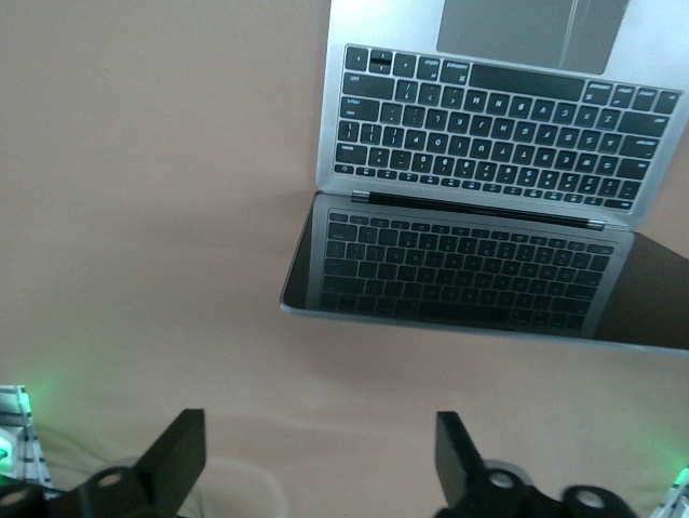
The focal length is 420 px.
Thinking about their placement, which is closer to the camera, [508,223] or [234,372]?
[508,223]

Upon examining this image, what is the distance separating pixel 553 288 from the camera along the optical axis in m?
0.26

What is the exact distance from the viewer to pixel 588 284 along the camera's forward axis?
0.27 metres

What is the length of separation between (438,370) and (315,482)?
0.761 ft

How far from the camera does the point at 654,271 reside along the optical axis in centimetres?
29.8

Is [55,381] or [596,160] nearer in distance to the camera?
[596,160]

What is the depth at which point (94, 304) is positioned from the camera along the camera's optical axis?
43.1 centimetres

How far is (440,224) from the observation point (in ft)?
1.12

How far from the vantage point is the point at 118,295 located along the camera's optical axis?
42.7 centimetres

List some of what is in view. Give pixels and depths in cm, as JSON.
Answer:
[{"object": "laptop", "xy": [490, 161], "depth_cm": 36.1}]

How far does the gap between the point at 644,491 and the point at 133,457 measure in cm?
65.8

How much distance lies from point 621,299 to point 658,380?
29.8cm

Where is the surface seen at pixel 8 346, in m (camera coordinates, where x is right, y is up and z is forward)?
(-0.368, -0.096, 0.456)

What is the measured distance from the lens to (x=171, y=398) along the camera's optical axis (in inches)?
18.94

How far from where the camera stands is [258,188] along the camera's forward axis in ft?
1.24

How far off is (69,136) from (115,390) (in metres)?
0.28

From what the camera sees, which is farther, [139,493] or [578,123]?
[578,123]

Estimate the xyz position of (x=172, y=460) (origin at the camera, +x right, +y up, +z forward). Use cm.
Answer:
(-5.1, -5.9, 12.3)
